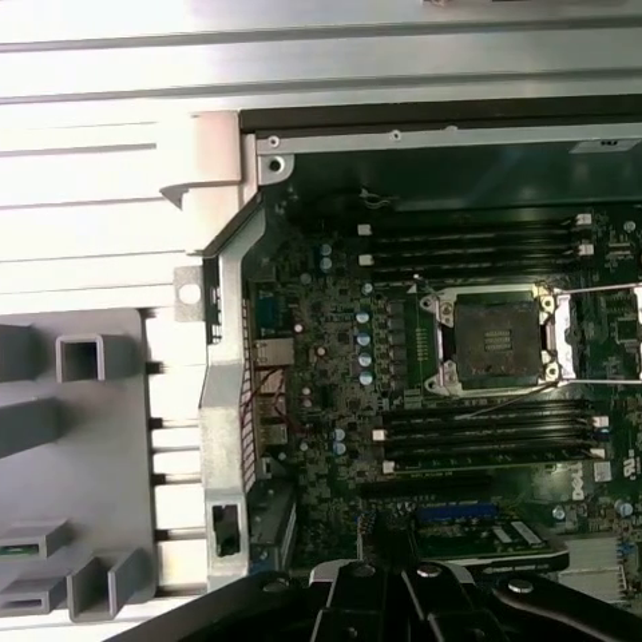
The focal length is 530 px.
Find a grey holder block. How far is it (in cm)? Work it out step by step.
Location: (106, 582)
Edges: (67, 592), (149, 581)
Apparent size = sqrt((149 - 67)^2 + (592 - 581)^2) = 83 px
Physical size ≈ 5.4 cm
Distance = focal length * physical size / apparent size = 530 * 5.4 / 83 = 34.5 cm
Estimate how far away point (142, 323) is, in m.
0.377
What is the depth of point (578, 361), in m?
0.363
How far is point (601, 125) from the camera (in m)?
0.215
